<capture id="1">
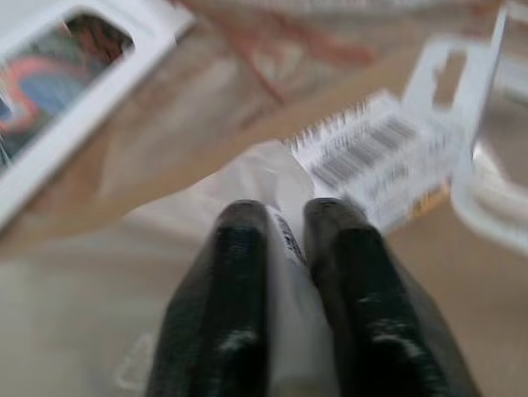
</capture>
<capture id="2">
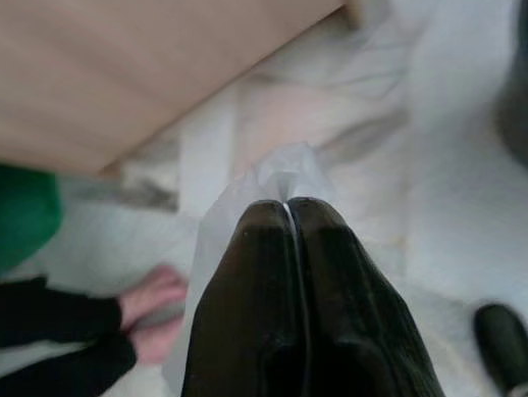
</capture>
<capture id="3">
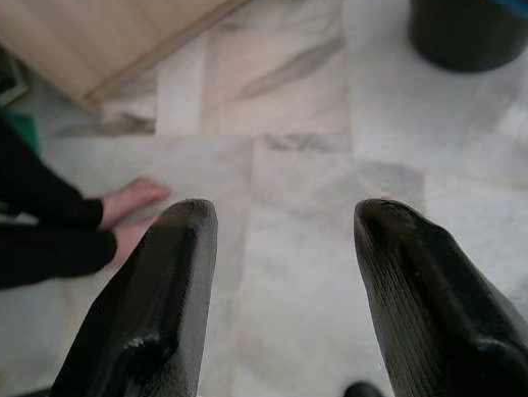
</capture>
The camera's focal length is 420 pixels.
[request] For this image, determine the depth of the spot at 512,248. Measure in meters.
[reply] 0.69
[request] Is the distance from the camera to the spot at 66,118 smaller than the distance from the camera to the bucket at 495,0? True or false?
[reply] false
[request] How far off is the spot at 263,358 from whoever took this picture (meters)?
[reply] 0.72
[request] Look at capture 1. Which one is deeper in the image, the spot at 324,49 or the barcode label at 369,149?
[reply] spot at 324,49
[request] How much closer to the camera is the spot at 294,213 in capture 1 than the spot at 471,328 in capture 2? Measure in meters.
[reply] 0.49
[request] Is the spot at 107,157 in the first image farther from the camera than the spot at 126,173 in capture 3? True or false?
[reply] false
